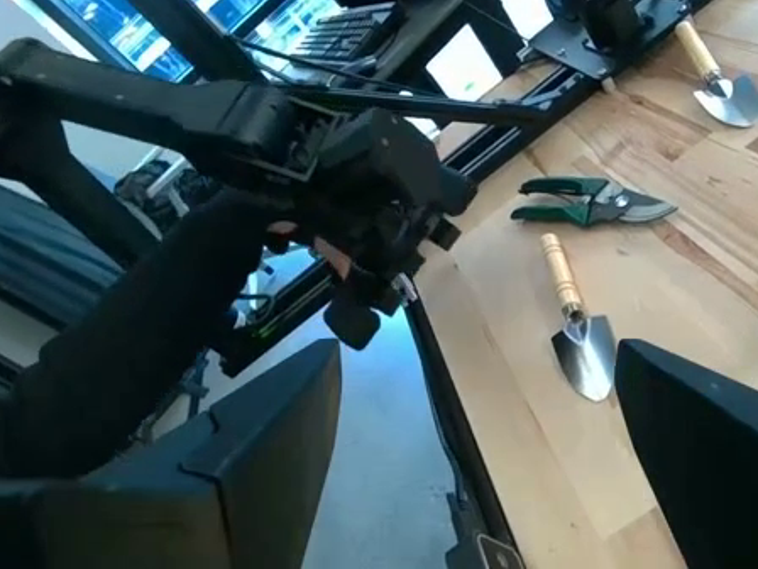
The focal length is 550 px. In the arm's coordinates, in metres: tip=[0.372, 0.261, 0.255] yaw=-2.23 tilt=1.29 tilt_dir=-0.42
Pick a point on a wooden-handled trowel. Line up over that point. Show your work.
Wooden-handled trowel: at (582, 342)
Going straight down, the gripper lands: below the picture
Offset right in the picture: about -0.072 m
Offset up in the picture: about 0.210 m
Picture right, in the arm's axes = (cos(yaw), sin(yaw)) = (cos(-2.23), sin(-2.23)) = (-0.612, -0.790)
Picture up, in the arm's axes = (-sin(yaw), cos(yaw)) = (0.790, -0.612)
Move = offset right * picture right + offset up * picture up = -0.072 * (-0.612, -0.790) + 0.210 * (0.790, -0.612) = (0.210, -0.072) m
New position = tip + move = (0.372, 0.261) + (0.210, -0.072) = (0.582, 0.189) m
Length of the move = sqrt(0.210^2 + (-0.072)^2) = 0.222 m
Lined up to begin with (within 0.02 m)? 0.222 >= 0.02, so no
